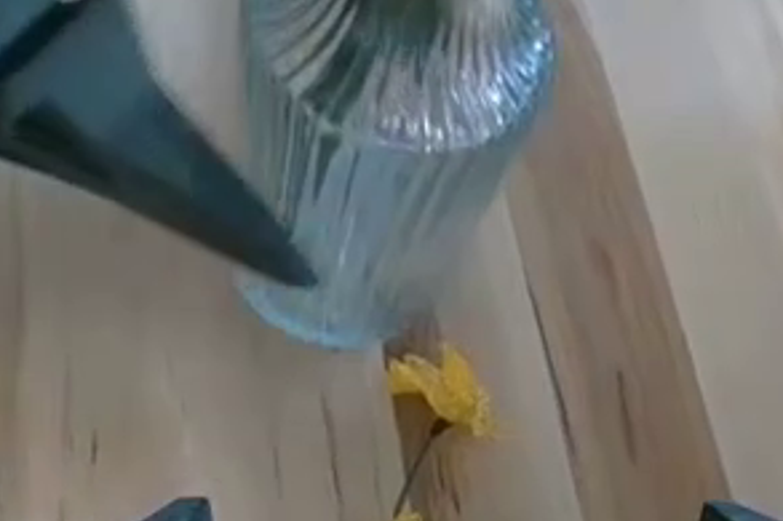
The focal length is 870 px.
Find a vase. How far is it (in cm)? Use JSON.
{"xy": [399, 33], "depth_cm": 14.3}
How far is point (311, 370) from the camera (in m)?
0.224
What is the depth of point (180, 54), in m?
0.252
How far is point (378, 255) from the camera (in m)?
0.183
